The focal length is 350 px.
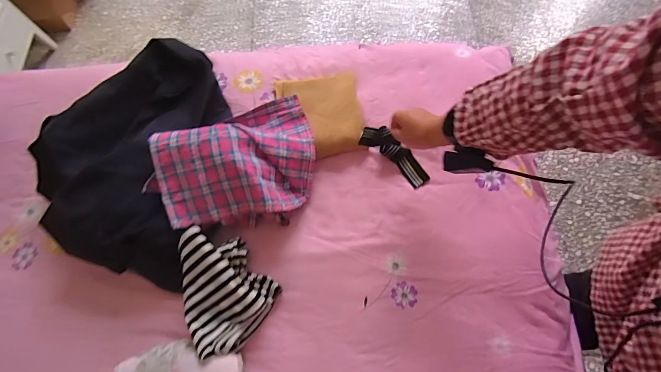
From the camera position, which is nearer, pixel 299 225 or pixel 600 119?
pixel 600 119

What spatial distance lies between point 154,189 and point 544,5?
1.616m

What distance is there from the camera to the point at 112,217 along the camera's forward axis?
626 millimetres

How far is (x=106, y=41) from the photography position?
1556 mm

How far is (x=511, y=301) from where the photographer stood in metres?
0.625

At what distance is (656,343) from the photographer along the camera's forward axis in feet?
1.358

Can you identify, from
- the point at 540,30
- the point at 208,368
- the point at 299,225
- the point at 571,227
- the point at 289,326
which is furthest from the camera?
the point at 540,30

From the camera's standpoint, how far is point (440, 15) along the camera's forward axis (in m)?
1.490

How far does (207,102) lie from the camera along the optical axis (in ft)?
2.637

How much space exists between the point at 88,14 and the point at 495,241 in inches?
75.78

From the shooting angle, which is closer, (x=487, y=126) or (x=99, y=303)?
(x=487, y=126)

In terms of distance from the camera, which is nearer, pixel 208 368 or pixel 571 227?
pixel 208 368

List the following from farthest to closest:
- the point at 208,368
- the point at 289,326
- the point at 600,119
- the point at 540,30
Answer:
the point at 540,30 > the point at 289,326 > the point at 208,368 > the point at 600,119

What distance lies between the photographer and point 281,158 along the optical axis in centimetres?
69.5

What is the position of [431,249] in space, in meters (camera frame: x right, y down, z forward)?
(0.187, 0.117, 0.657)

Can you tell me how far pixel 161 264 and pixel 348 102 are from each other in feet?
1.591

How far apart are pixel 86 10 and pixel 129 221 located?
4.966 ft

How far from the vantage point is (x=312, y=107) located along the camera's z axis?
2.473 feet

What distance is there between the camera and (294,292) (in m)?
0.661

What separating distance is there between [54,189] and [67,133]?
115mm

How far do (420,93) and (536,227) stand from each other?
14.13 inches

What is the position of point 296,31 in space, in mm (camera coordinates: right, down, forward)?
(-145, -670, 1527)

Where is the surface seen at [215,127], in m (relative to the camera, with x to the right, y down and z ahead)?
(-0.213, -0.109, 0.655)
